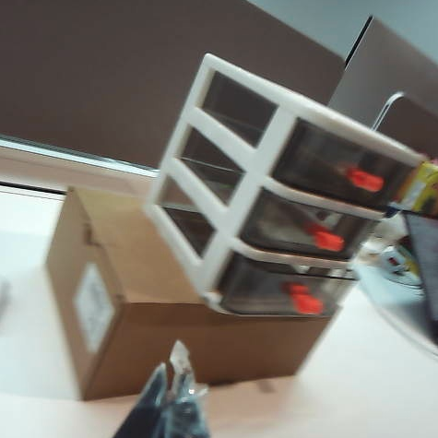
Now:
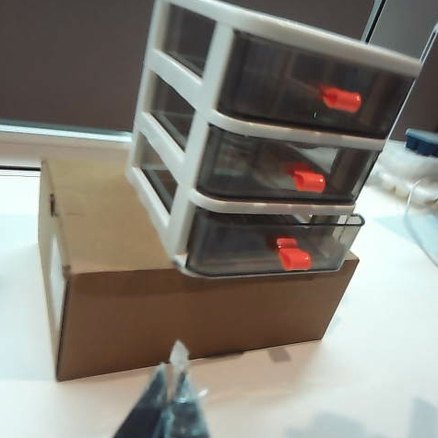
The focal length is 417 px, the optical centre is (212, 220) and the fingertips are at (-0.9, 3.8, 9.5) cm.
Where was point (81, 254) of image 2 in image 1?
[130, 284]
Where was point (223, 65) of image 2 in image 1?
[282, 143]
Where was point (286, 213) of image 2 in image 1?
[296, 264]
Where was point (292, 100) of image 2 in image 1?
[328, 176]
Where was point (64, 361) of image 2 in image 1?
[95, 381]
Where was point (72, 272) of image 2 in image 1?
[127, 301]
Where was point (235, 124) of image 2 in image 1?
[283, 190]
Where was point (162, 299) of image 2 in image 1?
[190, 330]
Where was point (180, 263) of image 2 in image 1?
[212, 300]
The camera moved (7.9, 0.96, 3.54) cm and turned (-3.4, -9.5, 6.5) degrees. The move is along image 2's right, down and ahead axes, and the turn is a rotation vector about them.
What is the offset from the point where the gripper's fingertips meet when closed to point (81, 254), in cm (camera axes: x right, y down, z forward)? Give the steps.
Match in image 1: (130, 284)
Lens distortion: small
With the camera's turn undone = (130, 284) rotated by (3.4, 9.5, -6.5) degrees = (207, 263)
Parallax in x = 207 - 81 = 126 px
Pixels from centre = 207 - 212 = -5 px
Depth = (focal length · move right - pixels from centre · move ahead) / parallax = (417 · 7.9 - (-5) · 3.54) / 126 = (3294.3 - (-17.7)) / 126 = 3312 / 126 = 26.3 cm
Right of the camera = (x - centre x) · depth / focal length = (81 - 212) · 26.3 / 417 = -8.3 cm
Down from the camera = (y - centre y) · depth / focal length = (254 - 220) · 26.3 / 417 = 2.1 cm
From the fingertips = (right, down, depth) - fingertips = (-8.3, 2.1, 26.3) - (-0.9, 3.8, 9.5) = (-7.4, -1.7, 16.8) cm
Between the fingers? no
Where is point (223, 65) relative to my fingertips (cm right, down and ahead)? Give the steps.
Match in image 1: (282, 143)
Lens distortion: small
With the camera's turn undone = (282, 143) rotated by (3.4, 9.5, -6.5) degrees = (346, 101)
Parallax in x = 346 - 223 = 123 px
Pixels from centre = 346 - 212 = 134 px
Depth = (focal length · move right - pixels from centre · move ahead) / parallax = (417 · 7.9 - 134 · 3.54) / 123 = (3294.3 - 474.36) / 123 = 2819.94 / 123 = 22.9 cm
Right of the camera = (x - centre x) · depth / focal length = (223 - 212) · 22.9 / 417 = 0.6 cm
Down from the camera = (y - centre y) · depth / focal length = (65 - 220) · 22.9 / 417 = -8.5 cm
From the fingertips = (right, down, depth) - fingertips = (0.6, -8.5, 22.9) - (-0.9, 3.8, 9.5) = (1.5, -12.3, 13.4) cm
Between the fingers? no
